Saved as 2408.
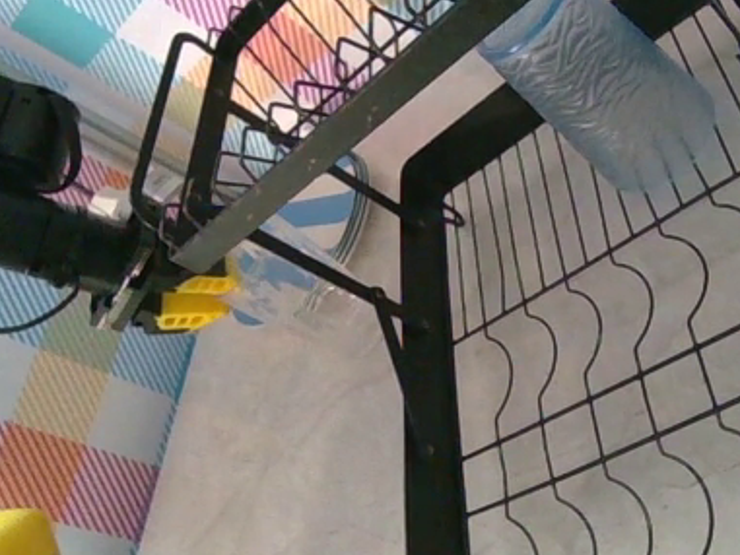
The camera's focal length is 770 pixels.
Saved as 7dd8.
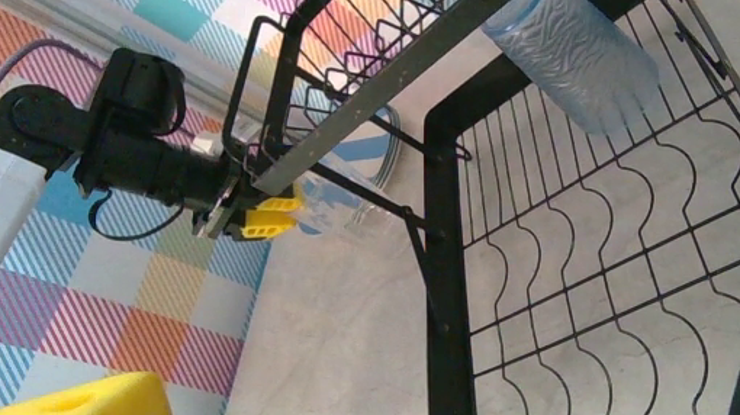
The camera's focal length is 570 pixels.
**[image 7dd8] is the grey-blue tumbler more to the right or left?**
right

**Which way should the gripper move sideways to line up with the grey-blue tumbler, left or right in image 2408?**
right

